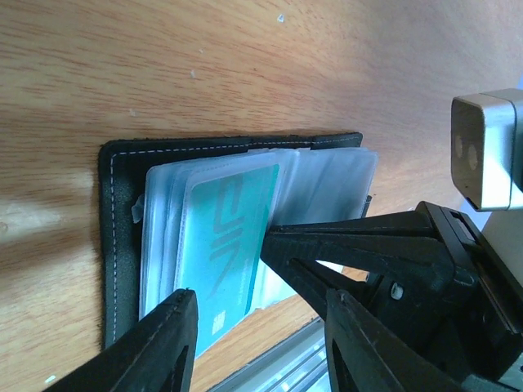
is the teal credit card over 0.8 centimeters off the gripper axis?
Yes
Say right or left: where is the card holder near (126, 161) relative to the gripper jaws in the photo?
left
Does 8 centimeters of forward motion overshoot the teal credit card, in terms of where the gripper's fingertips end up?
Yes
